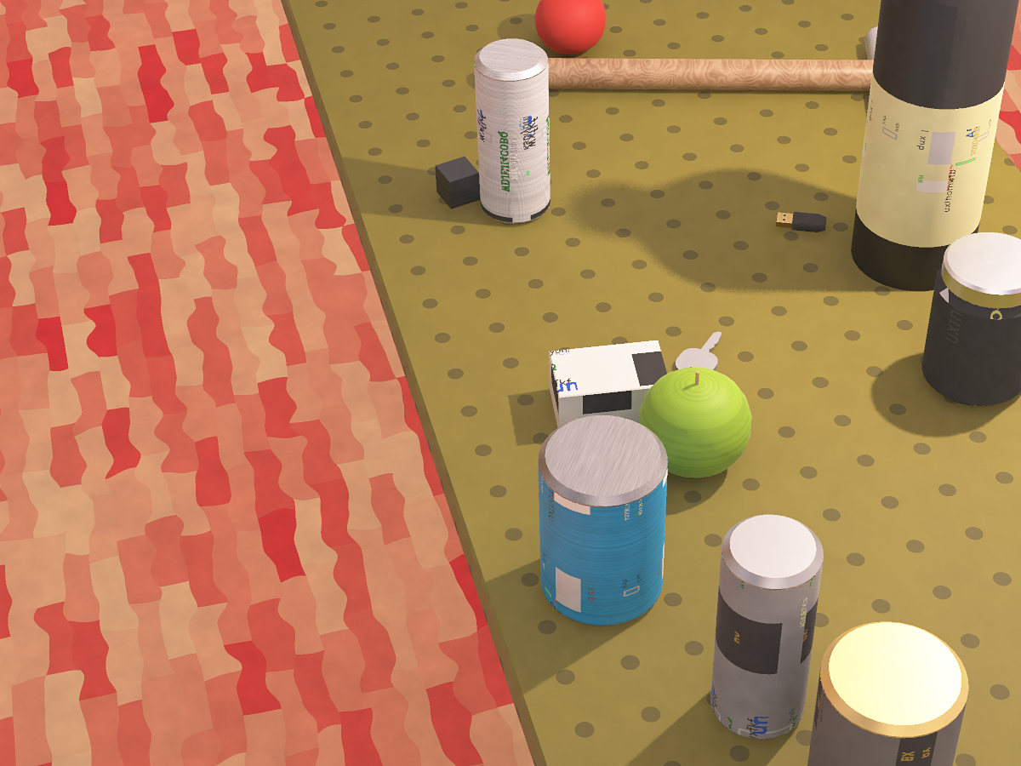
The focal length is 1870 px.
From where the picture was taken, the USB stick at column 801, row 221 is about 1.39 metres away.
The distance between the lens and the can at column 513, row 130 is 1.35 metres.
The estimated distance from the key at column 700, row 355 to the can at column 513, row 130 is 0.22 metres.
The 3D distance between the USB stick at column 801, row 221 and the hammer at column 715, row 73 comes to 0.19 metres.
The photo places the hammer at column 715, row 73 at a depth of 1.52 metres.
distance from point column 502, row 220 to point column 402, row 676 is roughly 0.87 metres
